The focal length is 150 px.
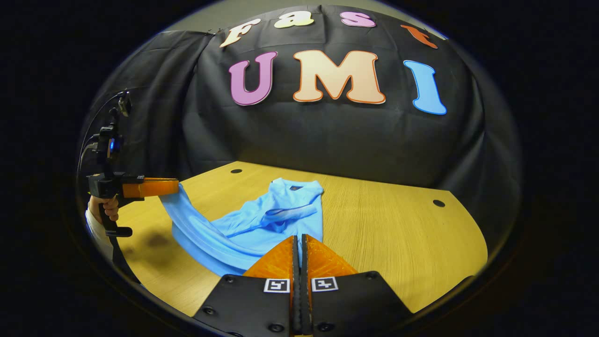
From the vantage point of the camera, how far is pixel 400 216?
0.333 metres

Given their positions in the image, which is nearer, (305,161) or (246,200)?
(246,200)

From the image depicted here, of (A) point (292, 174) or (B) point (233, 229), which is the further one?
(A) point (292, 174)

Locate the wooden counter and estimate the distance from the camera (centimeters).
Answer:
(397, 239), 25.1 centimeters

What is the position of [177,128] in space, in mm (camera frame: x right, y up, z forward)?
(-774, 322, 667)

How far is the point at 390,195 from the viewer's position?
45.3 cm

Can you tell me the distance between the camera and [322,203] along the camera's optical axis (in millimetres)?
424

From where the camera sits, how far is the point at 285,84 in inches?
21.21

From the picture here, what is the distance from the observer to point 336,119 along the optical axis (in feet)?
1.770

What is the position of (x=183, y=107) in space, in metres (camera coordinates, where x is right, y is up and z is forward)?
(-0.764, 0.485, 0.660)

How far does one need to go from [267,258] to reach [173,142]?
99.0 centimetres

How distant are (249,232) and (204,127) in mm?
811

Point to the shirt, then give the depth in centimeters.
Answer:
(280, 213), 29.0 centimeters

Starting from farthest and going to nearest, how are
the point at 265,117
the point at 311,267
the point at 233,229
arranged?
the point at 265,117 → the point at 233,229 → the point at 311,267

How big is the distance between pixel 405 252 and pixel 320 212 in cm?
24.1

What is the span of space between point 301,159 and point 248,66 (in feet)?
1.998

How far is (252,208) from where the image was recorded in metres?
0.370

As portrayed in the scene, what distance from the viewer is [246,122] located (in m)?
0.665

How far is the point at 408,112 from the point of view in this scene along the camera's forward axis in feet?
1.382
